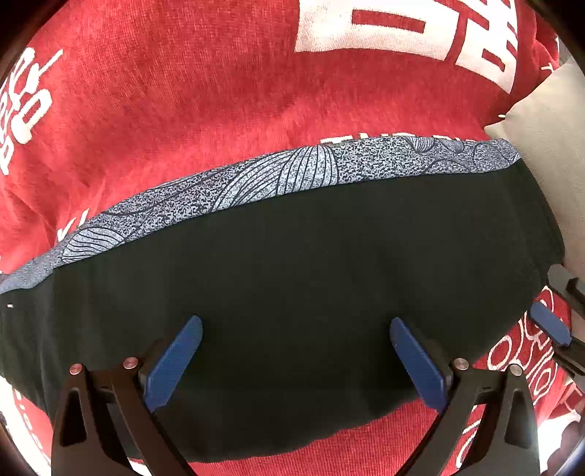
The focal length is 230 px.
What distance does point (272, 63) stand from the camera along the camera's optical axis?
12.8 cm

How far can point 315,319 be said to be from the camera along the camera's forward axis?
112mm

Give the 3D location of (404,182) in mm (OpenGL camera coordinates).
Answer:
(76, 46, -137)

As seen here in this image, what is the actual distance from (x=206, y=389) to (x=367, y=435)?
3.76 inches

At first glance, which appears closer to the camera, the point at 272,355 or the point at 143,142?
the point at 272,355

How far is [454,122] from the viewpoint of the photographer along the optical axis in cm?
18.0

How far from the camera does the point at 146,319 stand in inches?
4.51

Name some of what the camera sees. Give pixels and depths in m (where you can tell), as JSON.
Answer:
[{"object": "blue-grey patterned band", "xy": [293, 172]}, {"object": "folded black pants", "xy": [293, 278], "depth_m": 0.120}, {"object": "red blanket", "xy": [205, 110], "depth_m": 0.154}]

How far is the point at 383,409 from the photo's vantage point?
9.3 cm

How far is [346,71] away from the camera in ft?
0.47

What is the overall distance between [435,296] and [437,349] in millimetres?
46

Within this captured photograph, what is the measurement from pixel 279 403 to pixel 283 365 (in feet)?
0.07

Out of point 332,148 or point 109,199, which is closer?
point 332,148

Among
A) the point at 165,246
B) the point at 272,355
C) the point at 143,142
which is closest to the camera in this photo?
the point at 272,355

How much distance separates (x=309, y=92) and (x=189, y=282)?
178 millimetres

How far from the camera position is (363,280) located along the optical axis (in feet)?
0.39

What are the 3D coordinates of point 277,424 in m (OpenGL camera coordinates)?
(-0.009, -0.092, -0.092)

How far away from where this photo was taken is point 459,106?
17.1 cm
